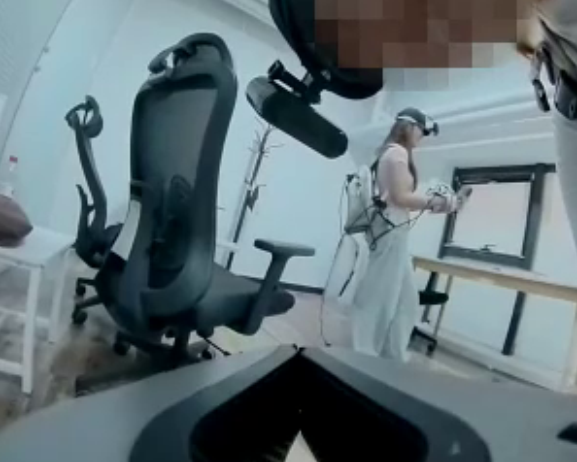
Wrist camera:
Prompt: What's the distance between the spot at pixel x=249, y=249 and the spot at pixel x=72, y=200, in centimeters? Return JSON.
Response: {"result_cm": 171}

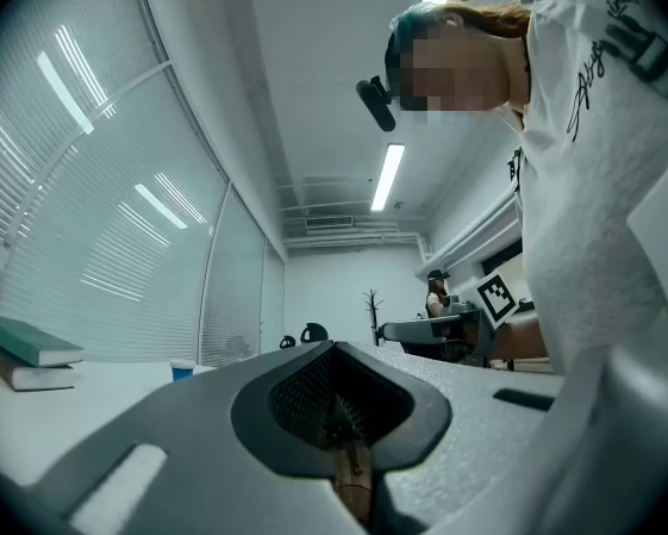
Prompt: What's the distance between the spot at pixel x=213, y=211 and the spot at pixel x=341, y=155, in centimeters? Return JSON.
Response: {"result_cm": 200}

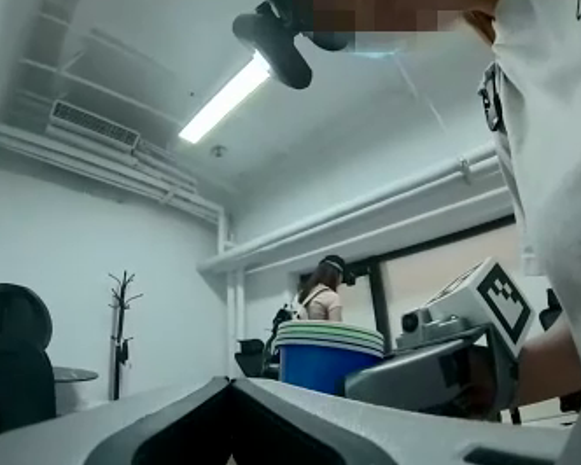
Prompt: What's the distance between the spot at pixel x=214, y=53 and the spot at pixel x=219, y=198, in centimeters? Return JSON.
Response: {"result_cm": 197}

